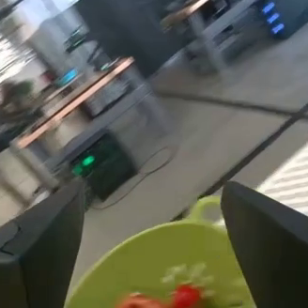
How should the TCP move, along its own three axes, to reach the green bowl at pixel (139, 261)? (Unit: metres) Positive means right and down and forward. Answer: -0.005, 0.104, 0.084
